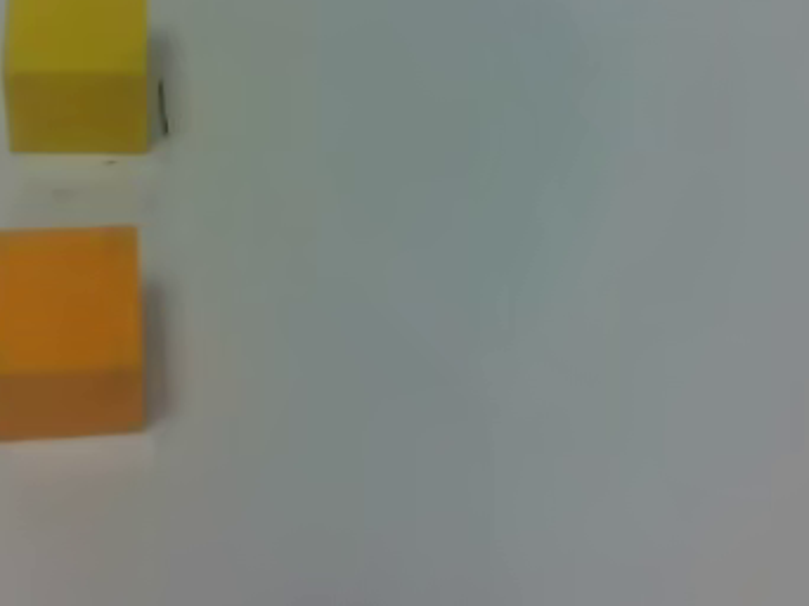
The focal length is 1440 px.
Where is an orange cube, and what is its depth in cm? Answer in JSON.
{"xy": [57, 292], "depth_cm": 35.8}
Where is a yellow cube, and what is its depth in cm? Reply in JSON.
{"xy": [76, 20], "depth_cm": 41.5}
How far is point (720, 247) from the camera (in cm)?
44.5
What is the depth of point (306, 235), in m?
0.430
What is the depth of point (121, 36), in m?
0.414
